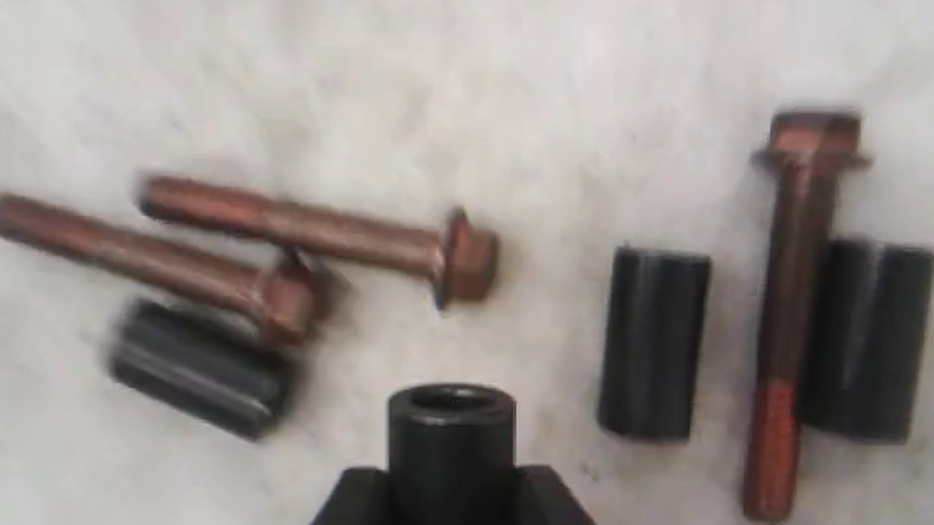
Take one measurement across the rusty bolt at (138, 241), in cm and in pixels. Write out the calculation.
Real size ≈ 6.9 cm
Edges: (19, 195), (318, 311)
Size in pixels = √((318 - 19)² + (311 - 195)²) = 321 px
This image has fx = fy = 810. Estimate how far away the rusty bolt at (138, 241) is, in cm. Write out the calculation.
Depth = focal length × real size / size in pixels = 810 × 6.9 / 321 = 17.4 cm
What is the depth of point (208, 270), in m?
0.164
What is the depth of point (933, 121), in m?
0.154
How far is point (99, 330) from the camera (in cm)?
18.0
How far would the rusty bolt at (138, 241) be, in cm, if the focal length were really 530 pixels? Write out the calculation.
Depth = focal length × real size / size in pixels = 530 × 6.9 / 321 = 11.4 cm
